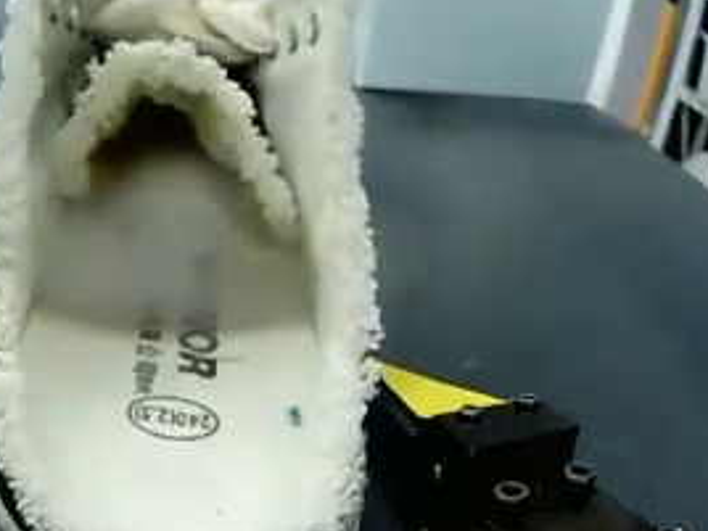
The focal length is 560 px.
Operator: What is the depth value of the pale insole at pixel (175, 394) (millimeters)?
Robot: 101 mm.
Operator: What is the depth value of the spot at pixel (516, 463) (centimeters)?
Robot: 8.1 cm.
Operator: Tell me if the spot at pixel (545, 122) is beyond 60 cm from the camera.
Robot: Nope.
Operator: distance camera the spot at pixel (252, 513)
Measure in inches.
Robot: 3.3 in.
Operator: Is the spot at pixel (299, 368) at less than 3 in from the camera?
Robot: Nope.
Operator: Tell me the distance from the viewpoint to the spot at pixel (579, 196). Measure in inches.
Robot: 12.8 in.
